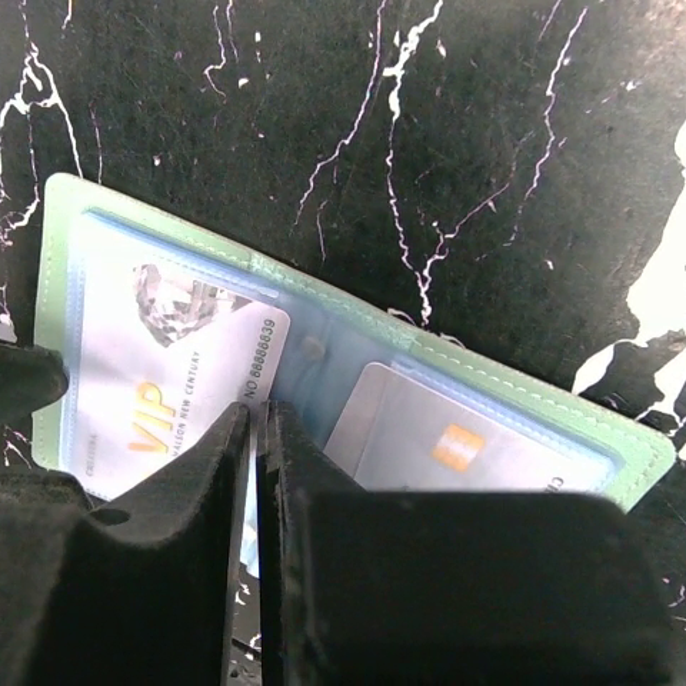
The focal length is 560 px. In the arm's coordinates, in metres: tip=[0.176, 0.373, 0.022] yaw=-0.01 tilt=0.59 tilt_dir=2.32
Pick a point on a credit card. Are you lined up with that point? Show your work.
Credit card: at (403, 436)
Where the gripper would land: (255, 410)
Error right in the picture ≈ 0.039 m
Error up in the picture ≈ 0.003 m
Picture right, in the arm's axes = (cos(yaw), sin(yaw)) = (cos(-0.01), sin(-0.01)) = (1.000, -0.010)
Picture up, in the arm's axes = (-sin(yaw), cos(yaw)) = (0.010, 1.000)
Move = error right · picture right + error up · picture up = 0.039 · (1.000, -0.010) + 0.003 · (0.010, 1.000) = (0.039, 0.003) m
Target = tip + move = (0.176, 0.373) + (0.039, 0.003) = (0.215, 0.376) m
Distance to move = √(0.039² + 0.003²) = 0.039 m
Lined up (within 0.02 m)? 0.039 ≥ 0.02, so no
